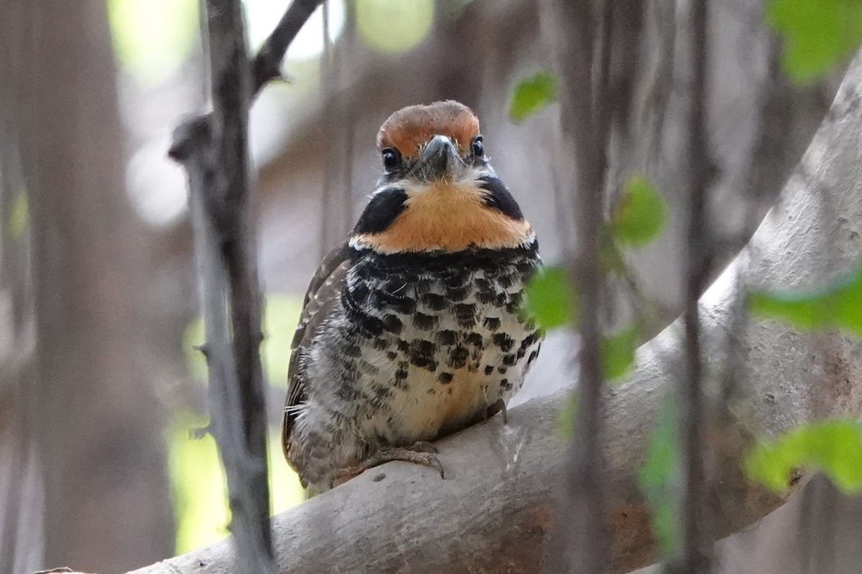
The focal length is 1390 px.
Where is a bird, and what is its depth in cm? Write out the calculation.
Pixel: (413, 306)
Endpoints: (327, 488), (478, 124)
Size in pixels = √((478 − 327)² + (488 − 124)²) = 394 px
Real size ≈ 12.5 cm
Distance from the camera = focal length × real size ÷ size in pixels = 1390 × 12.5 ÷ 394 = 44.1 cm
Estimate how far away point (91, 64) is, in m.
0.58
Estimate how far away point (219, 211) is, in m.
0.25
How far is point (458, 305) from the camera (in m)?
0.43
